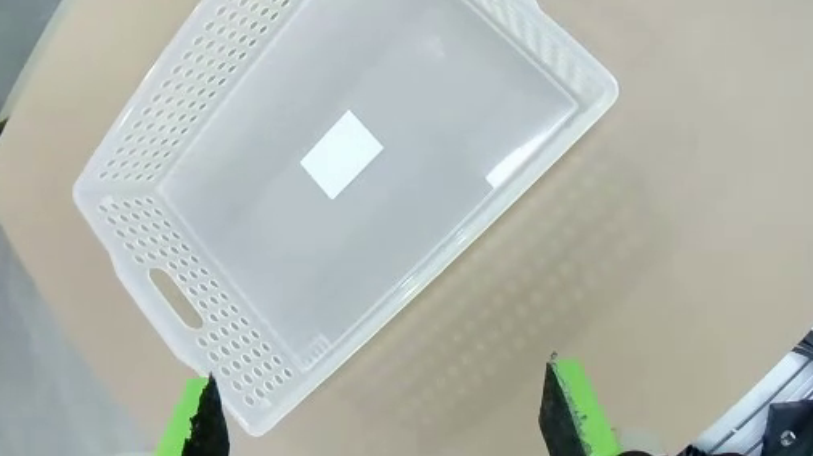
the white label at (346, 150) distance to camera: 37.8cm
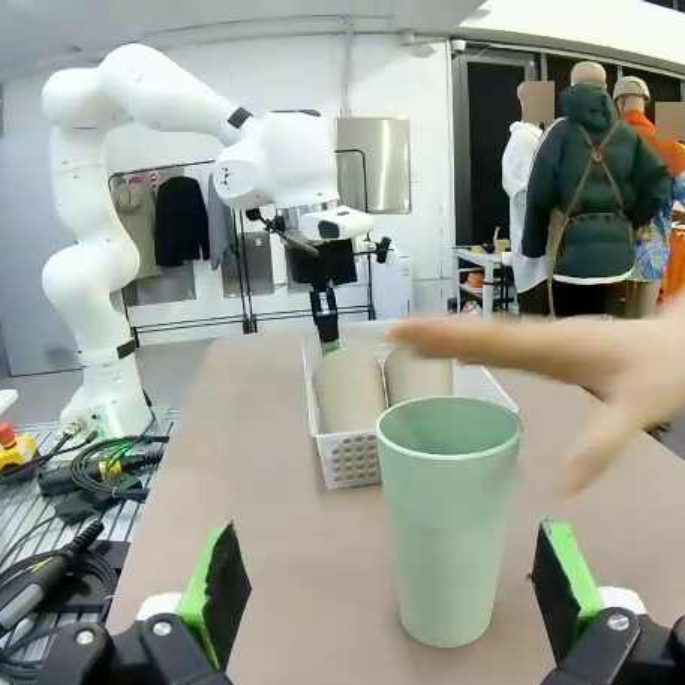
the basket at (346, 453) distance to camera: 52.4cm
